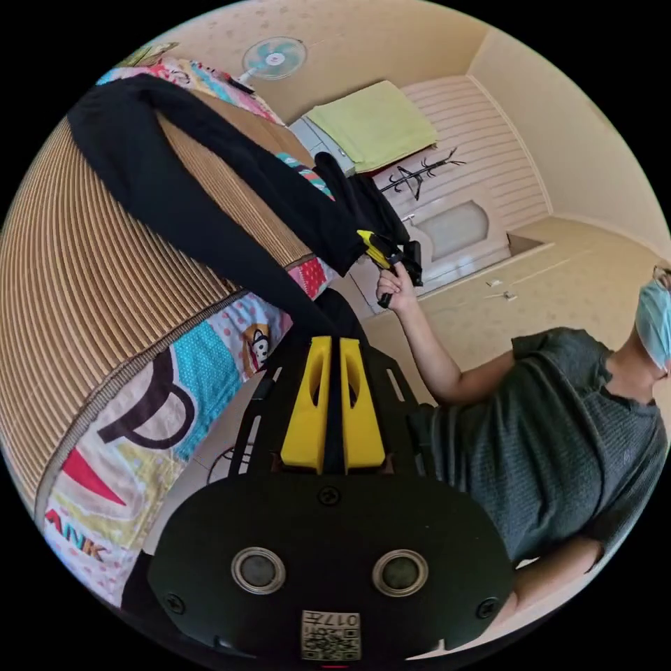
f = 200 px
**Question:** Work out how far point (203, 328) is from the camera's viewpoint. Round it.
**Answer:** Point (203, 328) sits about 8 in away.

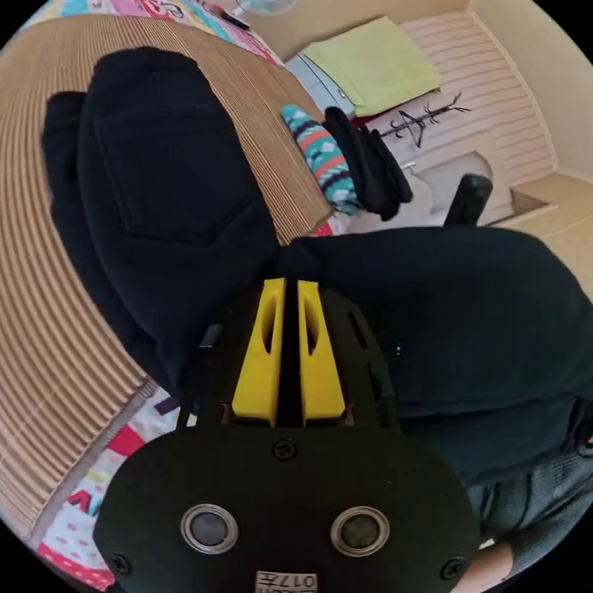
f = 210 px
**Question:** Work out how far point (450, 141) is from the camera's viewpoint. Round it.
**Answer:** Point (450, 141) sits about 59 in away.

